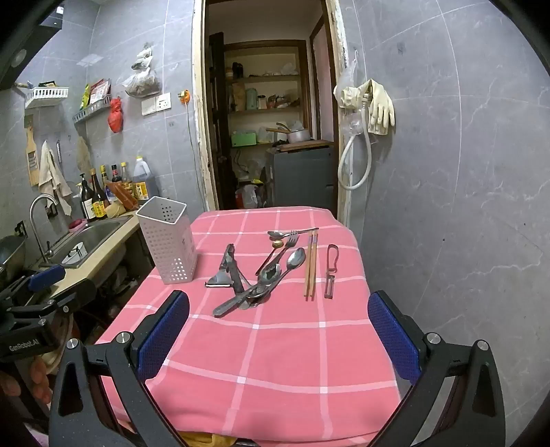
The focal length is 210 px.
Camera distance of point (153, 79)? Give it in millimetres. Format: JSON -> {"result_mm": 675}
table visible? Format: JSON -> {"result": true}
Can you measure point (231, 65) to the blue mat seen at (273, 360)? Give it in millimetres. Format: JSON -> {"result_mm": null}
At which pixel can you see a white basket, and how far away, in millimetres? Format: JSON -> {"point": [168, 240], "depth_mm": 362}
